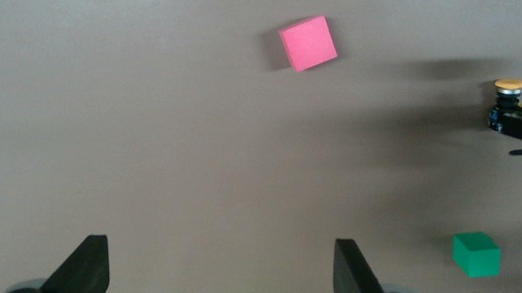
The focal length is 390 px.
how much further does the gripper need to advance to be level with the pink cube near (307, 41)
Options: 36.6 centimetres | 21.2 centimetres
36.6 centimetres

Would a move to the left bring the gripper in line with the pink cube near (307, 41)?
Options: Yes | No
No

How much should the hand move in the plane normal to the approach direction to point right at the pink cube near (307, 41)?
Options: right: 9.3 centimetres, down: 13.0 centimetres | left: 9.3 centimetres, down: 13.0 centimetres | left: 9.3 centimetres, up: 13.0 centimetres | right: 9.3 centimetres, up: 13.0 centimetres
right: 9.3 centimetres, up: 13.0 centimetres

